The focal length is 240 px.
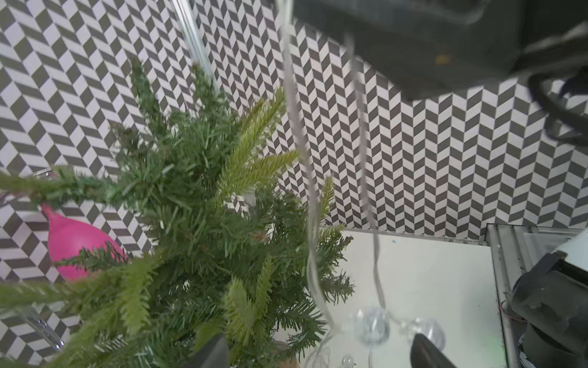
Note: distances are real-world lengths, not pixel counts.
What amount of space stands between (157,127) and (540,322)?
1.305 ft

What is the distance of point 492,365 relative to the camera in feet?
0.993

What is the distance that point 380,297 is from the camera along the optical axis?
0.413 m

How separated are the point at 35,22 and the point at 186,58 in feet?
0.976

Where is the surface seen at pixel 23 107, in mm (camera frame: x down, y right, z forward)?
(-124, -475, 424)

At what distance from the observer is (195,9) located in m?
0.649

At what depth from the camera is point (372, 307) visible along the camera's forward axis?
1.354 feet

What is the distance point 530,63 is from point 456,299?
0.423m

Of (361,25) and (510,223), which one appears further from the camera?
(510,223)

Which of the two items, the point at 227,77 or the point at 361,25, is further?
the point at 227,77

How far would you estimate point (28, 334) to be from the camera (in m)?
0.421

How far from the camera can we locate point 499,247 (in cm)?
45.2

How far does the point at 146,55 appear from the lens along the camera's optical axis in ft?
1.934

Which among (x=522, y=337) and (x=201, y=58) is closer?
(x=522, y=337)

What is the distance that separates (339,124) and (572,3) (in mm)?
532

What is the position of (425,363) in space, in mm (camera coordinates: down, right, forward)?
(53, 41, 74)

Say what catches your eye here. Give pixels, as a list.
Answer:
- string light [372,324]

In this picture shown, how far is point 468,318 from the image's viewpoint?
359 millimetres
